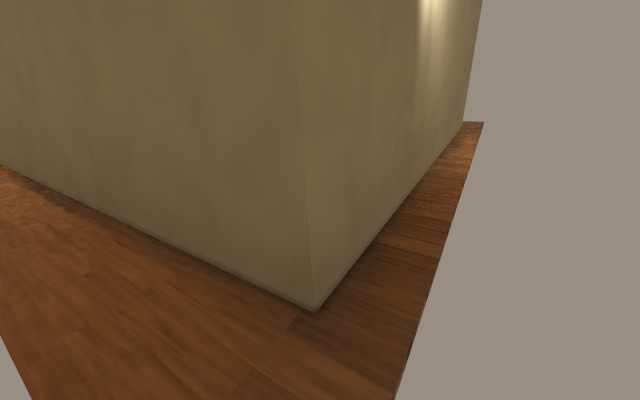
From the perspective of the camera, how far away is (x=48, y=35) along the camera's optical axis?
4.128 feet

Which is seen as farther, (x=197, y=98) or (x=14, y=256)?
(x=14, y=256)

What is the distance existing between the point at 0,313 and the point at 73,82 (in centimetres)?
107.5

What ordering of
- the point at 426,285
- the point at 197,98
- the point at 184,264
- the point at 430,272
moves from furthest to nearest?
1. the point at 184,264
2. the point at 430,272
3. the point at 426,285
4. the point at 197,98

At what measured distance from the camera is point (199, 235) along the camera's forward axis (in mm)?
1166

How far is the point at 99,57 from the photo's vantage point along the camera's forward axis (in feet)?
3.522

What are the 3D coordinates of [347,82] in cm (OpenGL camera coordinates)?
(8.8, 37.5, -82.1)

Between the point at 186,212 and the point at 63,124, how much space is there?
1.210 meters

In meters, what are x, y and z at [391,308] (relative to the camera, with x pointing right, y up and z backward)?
(0.255, -0.387, -0.917)

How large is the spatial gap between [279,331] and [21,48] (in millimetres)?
2201

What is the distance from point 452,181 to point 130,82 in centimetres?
212.0

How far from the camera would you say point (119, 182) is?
144.9 cm

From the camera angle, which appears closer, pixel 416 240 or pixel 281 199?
pixel 281 199

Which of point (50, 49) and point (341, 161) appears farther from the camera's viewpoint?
point (50, 49)

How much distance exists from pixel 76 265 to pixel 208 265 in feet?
2.176

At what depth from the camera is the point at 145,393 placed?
69.2cm

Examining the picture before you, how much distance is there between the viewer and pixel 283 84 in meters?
0.642

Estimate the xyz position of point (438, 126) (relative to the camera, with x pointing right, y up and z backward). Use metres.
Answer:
(1.134, 0.703, -2.461)

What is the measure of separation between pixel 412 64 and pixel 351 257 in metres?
1.079

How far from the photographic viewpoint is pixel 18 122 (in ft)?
7.120

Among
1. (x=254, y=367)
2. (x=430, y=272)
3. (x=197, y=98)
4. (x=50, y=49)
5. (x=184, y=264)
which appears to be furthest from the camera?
(x=50, y=49)

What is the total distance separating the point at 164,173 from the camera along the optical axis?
3.716ft

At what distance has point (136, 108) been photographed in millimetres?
1062
